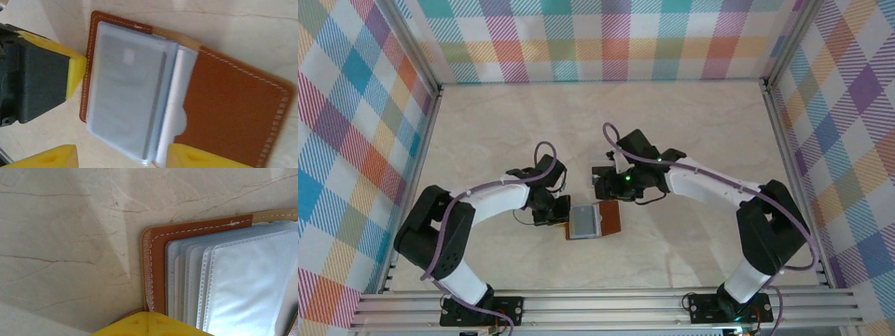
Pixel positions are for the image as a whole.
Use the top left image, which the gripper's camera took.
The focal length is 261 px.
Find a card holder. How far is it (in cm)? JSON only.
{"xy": [233, 105], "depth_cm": 15.3}
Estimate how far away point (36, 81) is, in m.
0.18
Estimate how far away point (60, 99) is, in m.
0.20
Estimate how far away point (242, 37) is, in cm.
15.4
